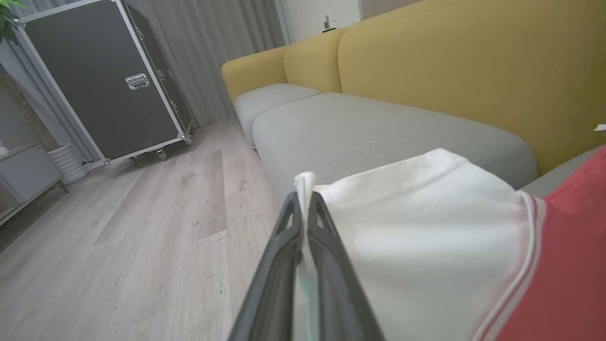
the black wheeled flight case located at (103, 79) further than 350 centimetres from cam no
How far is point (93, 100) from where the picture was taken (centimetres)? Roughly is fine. 177 centimetres
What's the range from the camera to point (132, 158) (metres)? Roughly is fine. 2.25 metres
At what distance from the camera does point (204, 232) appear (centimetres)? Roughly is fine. 105 centimetres
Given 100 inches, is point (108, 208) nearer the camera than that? yes
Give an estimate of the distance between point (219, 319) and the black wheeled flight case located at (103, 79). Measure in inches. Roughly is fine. 82 inches
